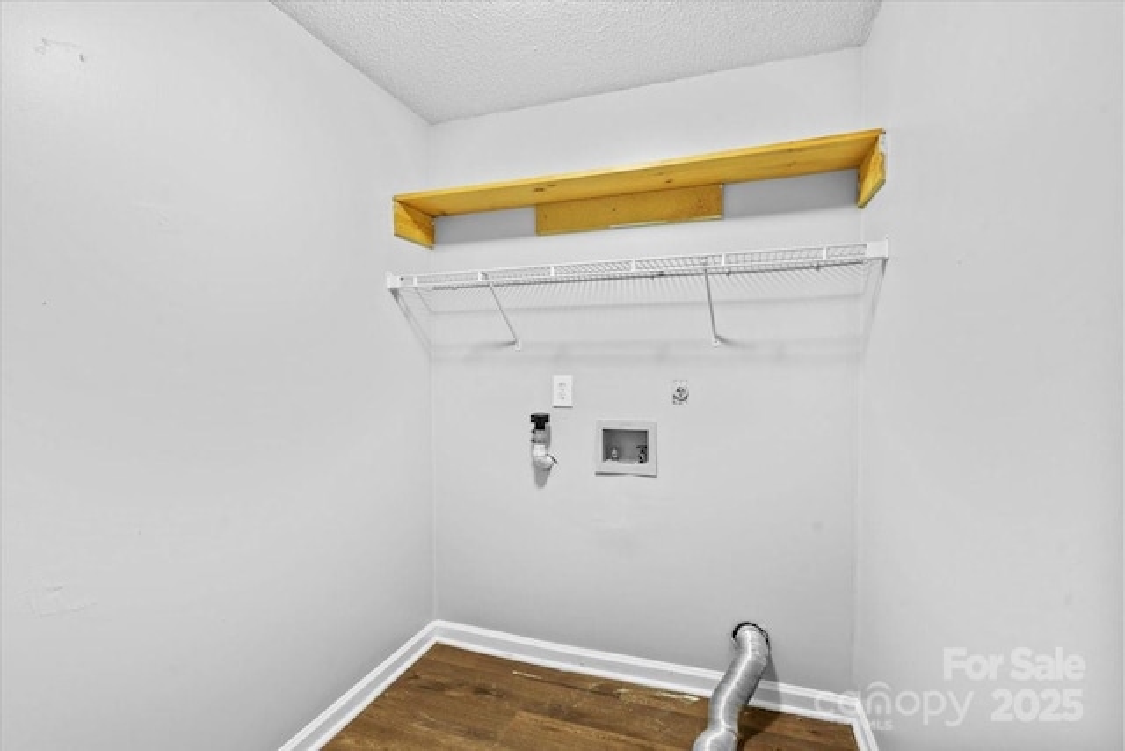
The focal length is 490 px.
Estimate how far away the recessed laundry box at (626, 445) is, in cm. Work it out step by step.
Endpoints: (595, 449), (657, 449)
Real size ≈ 25.3 cm
Size in the image = 657 − 595 = 62 px
Depth = focal length × real size / size in the image = 490 × 25.3 / 62 = 200.0 cm
